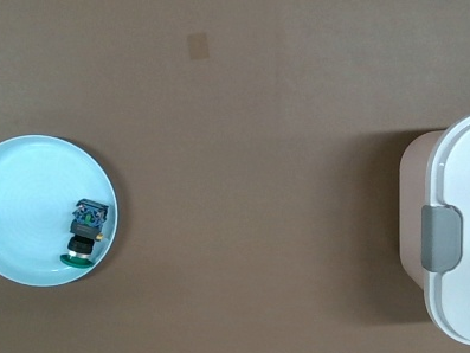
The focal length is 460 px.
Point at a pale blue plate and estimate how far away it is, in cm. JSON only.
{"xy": [24, 188], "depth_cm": 56.2}
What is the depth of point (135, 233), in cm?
57.9
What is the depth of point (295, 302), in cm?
60.2
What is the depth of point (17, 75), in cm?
54.4
